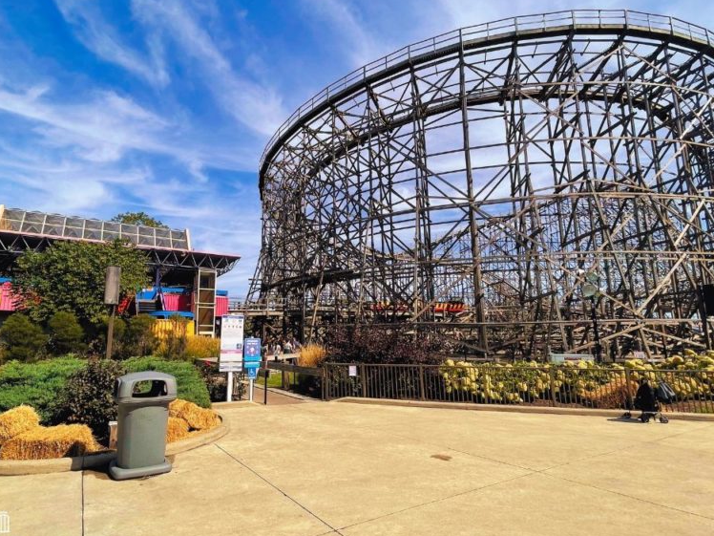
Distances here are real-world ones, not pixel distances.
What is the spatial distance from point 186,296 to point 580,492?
3868 cm

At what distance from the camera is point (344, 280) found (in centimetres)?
2583

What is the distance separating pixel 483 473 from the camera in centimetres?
559

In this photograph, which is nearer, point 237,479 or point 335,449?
point 237,479

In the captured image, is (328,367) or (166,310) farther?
(166,310)

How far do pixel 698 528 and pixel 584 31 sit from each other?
24459 mm

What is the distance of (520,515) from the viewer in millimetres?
4209

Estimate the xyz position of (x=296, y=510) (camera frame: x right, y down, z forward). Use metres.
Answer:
(-0.68, 2.64, 4.12)

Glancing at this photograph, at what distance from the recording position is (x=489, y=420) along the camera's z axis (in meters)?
9.63

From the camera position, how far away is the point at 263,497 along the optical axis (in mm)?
4464

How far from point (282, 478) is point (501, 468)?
3176 mm

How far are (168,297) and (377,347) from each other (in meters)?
30.9

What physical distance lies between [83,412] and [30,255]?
23.2 meters

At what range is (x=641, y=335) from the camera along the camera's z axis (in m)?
17.3

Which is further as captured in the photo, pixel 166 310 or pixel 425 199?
pixel 166 310

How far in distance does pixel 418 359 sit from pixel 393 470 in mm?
7454

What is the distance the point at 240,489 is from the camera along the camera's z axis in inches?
184

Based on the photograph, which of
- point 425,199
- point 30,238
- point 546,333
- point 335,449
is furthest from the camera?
point 30,238

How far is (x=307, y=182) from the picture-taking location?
99.3ft

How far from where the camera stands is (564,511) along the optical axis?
435cm

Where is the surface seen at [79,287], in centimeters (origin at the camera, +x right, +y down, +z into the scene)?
(-1669, 118, 2165)

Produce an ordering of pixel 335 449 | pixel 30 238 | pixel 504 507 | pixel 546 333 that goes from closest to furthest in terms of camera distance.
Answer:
pixel 504 507, pixel 335 449, pixel 546 333, pixel 30 238

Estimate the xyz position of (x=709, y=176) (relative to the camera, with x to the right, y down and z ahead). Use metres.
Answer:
(20.67, -5.36, 25.69)
